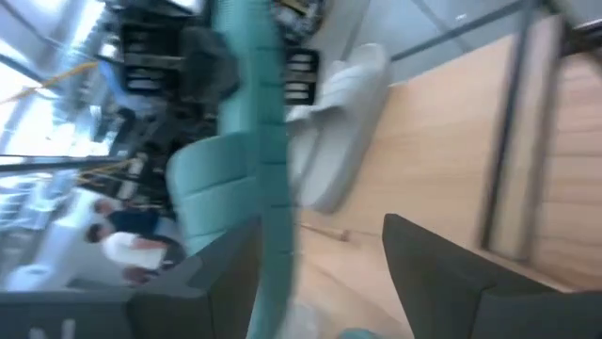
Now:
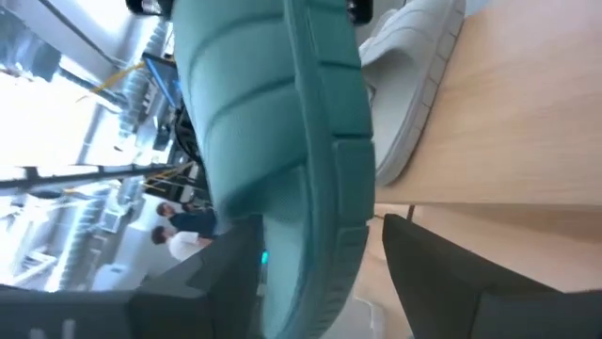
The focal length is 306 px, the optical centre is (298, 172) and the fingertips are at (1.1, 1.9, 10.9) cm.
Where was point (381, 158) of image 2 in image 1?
[322, 189]
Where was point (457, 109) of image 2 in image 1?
[381, 160]
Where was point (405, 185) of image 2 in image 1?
[342, 215]
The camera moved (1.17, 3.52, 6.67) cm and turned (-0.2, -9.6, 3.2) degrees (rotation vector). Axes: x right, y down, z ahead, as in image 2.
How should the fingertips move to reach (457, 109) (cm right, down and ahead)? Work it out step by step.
Match in image 1: (381, 160)
Lens distortion: small
Corrected for the turn = (381, 160) rotated by (0.2, 9.6, -3.2) degrees = (438, 152)
Disparity in y = 152 - 109 = 43 px
Pixels from centre = 152 - 172 = -20 px
Depth = (focal length * move down - pixels from centre * move ahead) / disparity = (306 * 3.52 - (-20) * 6.67) / 43 = (1077.12 - (-133.4)) / 43 = 1210.52 / 43 = 28.2 cm
Right of the camera = (x - centre x) * depth / focal length = (457 - 298) * 28.2 / 306 = 14.7 cm
Down from the camera = (y - centre y) * depth / focal length = (109 - 172) * 28.2 / 306 = -5.8 cm
Offset = (right, down, depth) - fingertips = (14.7, -5.8, 28.2) - (1.1, 1.9, 10.9) = (13.6, -7.7, 17.3) cm
Between the fingers? no
